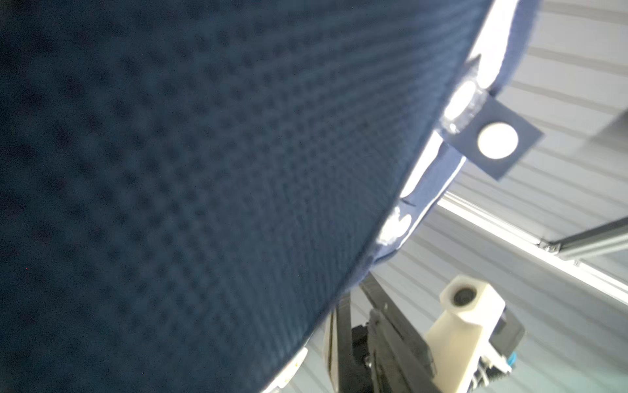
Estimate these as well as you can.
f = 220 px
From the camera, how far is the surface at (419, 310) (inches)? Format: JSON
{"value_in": 26.0}
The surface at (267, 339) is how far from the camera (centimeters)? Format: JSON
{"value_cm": 6.6}
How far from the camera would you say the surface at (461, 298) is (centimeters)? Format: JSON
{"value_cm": 17.8}
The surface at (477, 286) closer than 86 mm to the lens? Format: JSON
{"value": false}
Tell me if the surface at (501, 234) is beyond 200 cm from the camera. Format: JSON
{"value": false}
